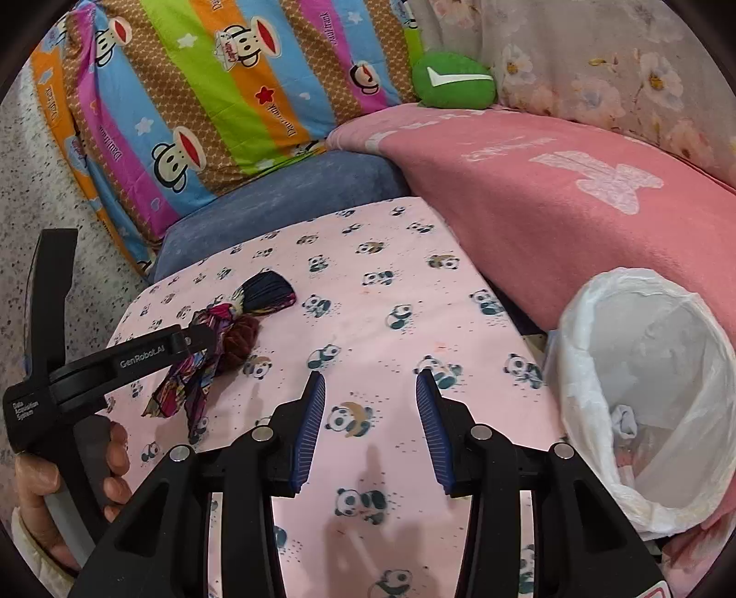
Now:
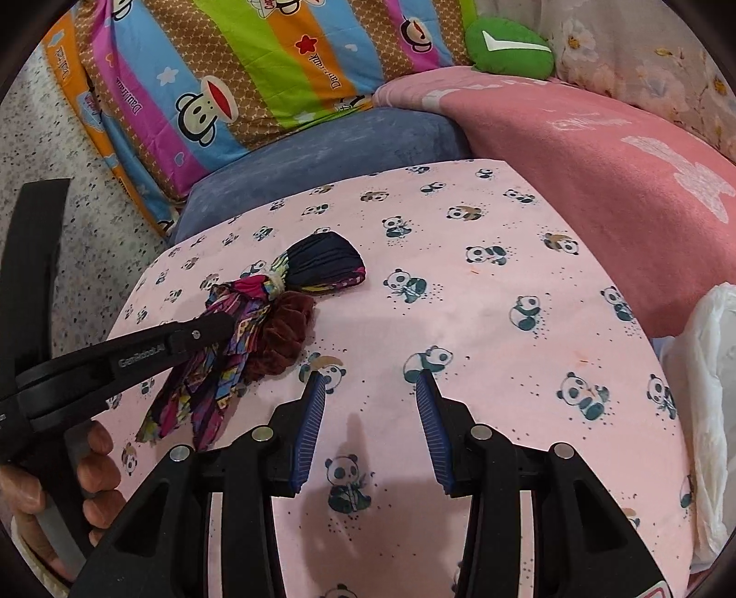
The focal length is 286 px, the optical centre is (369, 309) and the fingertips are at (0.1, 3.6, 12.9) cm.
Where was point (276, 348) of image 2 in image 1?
[232, 350]
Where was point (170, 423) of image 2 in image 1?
[171, 406]
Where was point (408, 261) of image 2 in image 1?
[322, 288]
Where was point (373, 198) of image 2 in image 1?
[306, 241]
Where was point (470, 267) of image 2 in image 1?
[364, 289]
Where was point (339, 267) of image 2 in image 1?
[277, 295]
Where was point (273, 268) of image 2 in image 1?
[233, 298]
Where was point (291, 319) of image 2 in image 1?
[244, 332]
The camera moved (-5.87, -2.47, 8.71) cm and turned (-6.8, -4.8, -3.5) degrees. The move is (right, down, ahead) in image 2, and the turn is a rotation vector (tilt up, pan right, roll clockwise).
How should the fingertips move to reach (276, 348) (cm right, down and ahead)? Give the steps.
Same point in image 1: (232, 350)
Lens distortion: too large to triangulate
Depth ~ 19.0 cm
Right of the camera ~ -6.5 cm
Down from the camera ~ 2.7 cm
Offset = (right, down, depth) - fingertips = (-6.5, 2.7, 19.0) - (0.1, 3.6, 12.9) = (-6.6, -0.9, 6.1) cm
Between the fingers? no
